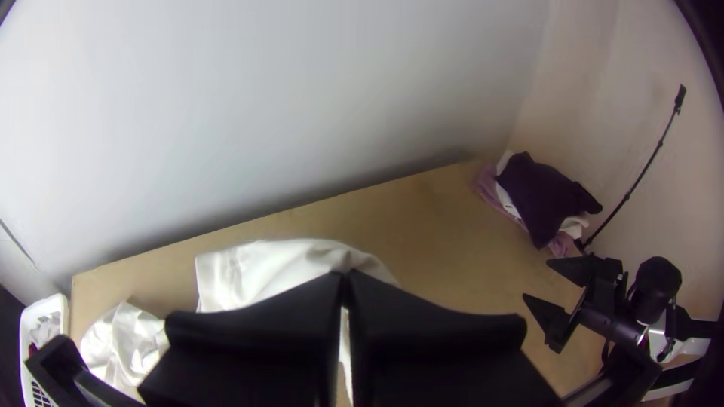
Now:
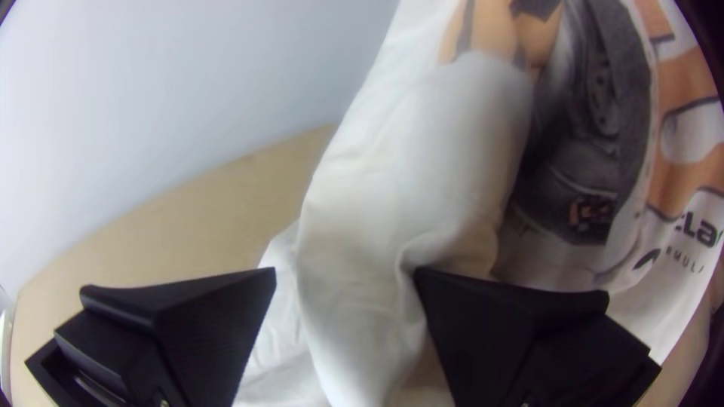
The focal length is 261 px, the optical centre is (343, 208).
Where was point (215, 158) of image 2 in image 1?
[259, 193]
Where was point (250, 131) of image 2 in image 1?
[288, 178]
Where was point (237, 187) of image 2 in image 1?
[286, 238]
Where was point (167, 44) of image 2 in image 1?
[232, 112]
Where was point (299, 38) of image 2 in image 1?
[335, 117]
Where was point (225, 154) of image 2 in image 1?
[267, 191]
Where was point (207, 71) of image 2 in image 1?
[263, 135]
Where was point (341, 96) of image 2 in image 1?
[358, 157]
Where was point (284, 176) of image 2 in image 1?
[317, 238]
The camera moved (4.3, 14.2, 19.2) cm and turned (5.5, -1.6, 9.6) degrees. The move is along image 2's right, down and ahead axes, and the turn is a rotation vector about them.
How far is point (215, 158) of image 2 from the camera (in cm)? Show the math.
Same point in image 1: (259, 193)
Lens distortion: too large to triangulate
Estimated depth ≈ 41.3 cm
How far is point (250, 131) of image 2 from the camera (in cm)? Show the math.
Same point in image 1: (288, 178)
Lens distortion: too large to triangulate
Estimated depth ≈ 41.8 cm
